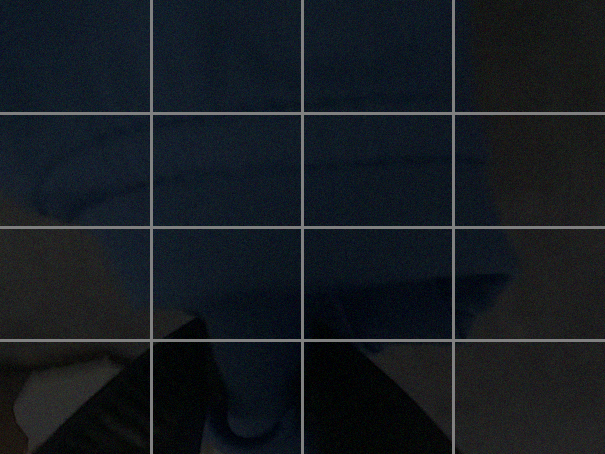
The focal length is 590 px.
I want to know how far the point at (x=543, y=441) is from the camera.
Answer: 21.8 cm
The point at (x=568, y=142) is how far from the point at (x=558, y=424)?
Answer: 12.3 cm
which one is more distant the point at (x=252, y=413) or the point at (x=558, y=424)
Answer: the point at (x=558, y=424)
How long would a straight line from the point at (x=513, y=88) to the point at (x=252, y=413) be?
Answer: 8.4 cm
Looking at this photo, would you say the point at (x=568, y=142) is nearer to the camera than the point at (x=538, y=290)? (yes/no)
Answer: yes
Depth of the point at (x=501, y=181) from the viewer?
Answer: 14.0 cm
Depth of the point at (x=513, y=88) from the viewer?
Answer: 12.3 cm
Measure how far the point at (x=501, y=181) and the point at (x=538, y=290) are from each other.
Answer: 4.1 cm
